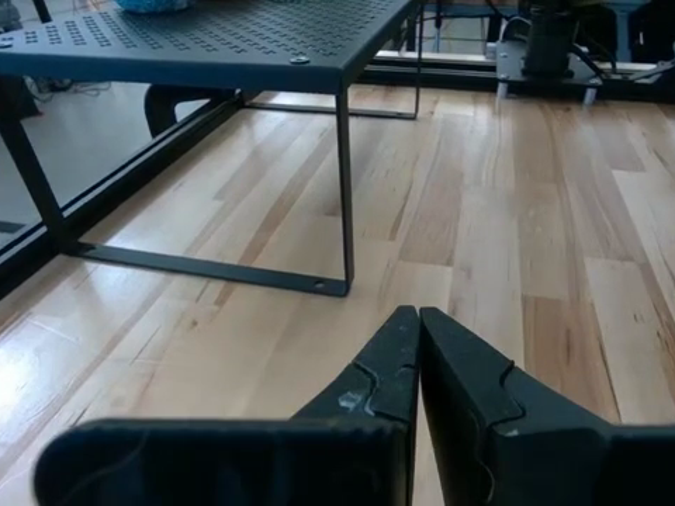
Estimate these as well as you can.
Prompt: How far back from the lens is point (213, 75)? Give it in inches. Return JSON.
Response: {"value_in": 9.0}

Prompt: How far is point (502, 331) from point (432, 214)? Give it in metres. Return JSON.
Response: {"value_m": 0.130}

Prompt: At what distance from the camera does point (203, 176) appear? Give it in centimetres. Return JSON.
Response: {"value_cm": 43.4}

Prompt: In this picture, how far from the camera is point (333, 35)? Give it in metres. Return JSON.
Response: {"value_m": 0.264}

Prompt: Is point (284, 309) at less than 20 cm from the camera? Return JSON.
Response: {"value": false}

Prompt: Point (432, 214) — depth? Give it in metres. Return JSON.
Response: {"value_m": 0.359}

